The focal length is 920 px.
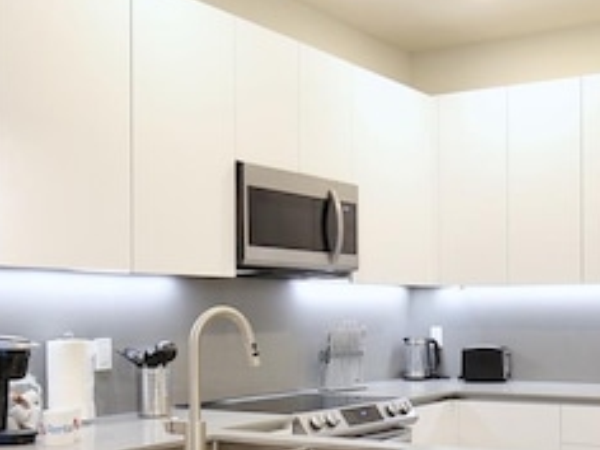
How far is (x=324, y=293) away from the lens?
4.59m

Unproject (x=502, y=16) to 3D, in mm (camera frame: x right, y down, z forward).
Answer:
(1041, -1067, 4720)

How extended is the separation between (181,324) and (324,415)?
30.0 inches

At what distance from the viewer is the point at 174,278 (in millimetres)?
3902

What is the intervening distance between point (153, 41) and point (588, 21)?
2434mm

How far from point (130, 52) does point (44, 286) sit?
2.77 feet

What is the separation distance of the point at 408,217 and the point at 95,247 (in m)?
1.89

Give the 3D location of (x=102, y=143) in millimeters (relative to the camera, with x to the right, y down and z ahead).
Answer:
(-605, -249, 3153)

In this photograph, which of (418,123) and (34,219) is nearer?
(34,219)

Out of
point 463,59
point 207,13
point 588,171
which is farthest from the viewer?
point 463,59

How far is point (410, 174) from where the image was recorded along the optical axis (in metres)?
4.62

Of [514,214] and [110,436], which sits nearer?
[110,436]

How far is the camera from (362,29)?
505cm

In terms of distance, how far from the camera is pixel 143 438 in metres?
3.00

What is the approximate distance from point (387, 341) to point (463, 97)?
1.35 m

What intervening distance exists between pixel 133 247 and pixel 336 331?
1.61 meters

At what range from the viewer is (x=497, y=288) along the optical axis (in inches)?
195

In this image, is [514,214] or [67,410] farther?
[514,214]

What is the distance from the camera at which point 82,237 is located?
3063mm

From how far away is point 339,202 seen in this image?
4.03 m

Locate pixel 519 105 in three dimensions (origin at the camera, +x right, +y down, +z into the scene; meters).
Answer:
(1.10, -0.60, 4.54)

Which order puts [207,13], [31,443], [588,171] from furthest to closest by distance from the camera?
[588,171], [207,13], [31,443]

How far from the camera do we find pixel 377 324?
4888mm
